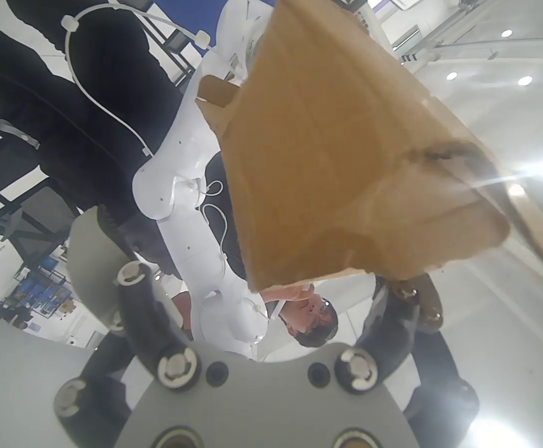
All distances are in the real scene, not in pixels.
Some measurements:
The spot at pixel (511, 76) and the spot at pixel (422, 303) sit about 646 cm from each other.
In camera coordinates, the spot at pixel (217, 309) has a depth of 45 cm.
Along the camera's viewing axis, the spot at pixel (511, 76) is 392 cm out.
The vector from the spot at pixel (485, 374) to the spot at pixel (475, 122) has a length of 460 cm.
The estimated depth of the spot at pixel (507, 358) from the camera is 362 cm.
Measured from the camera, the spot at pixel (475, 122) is 455 cm away.
